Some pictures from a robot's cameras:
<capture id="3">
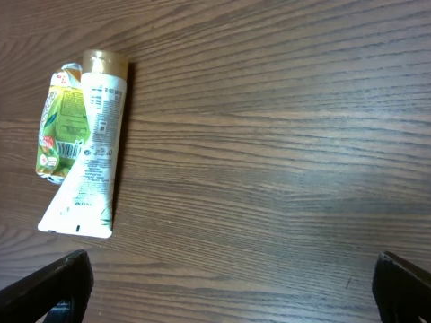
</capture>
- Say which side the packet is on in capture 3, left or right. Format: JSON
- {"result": "left"}
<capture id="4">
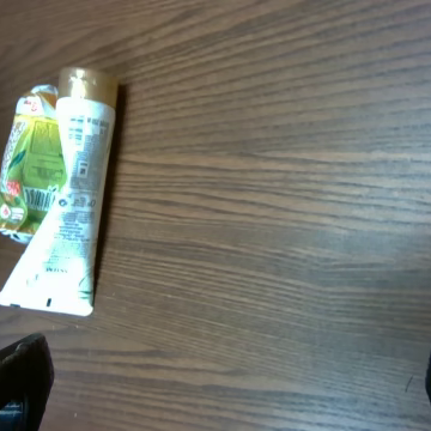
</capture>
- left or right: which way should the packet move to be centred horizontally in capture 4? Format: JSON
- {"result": "right"}
